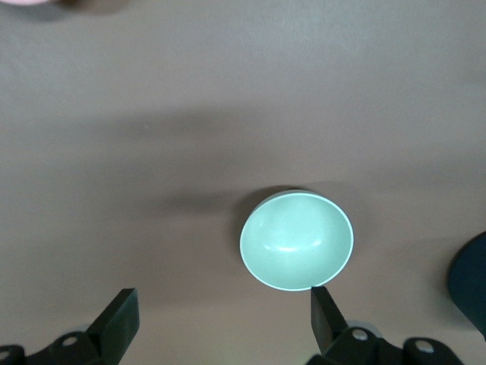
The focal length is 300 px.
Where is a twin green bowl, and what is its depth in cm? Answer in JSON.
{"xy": [296, 241], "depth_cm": 39.3}
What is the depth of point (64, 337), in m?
0.103
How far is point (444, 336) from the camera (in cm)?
45.6
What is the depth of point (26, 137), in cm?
35.9
